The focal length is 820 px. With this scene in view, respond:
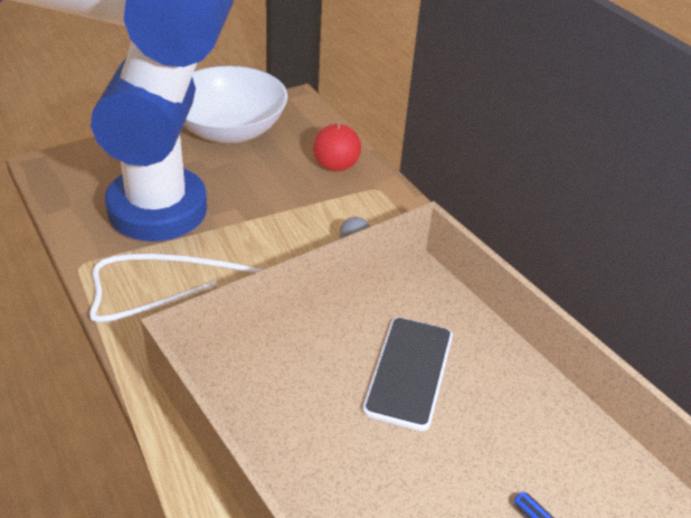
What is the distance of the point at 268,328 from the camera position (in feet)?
3.163

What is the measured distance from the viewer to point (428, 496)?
80.9 cm

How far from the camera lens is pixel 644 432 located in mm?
859

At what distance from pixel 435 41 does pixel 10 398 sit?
3.878 feet

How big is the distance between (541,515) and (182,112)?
60.8 cm

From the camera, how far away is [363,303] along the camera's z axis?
3.294 feet

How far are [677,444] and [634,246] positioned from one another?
0.405 metres

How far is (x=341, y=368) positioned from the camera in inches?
36.39

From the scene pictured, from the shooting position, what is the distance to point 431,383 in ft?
2.971

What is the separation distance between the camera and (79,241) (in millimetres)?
1067

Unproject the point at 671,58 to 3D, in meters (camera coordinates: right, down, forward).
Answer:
(0.401, -0.246, 1.018)

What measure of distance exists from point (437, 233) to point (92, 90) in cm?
205.3

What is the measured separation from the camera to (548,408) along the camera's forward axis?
2.949 feet

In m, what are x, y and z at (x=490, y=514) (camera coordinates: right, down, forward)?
(0.140, 0.247, 0.798)
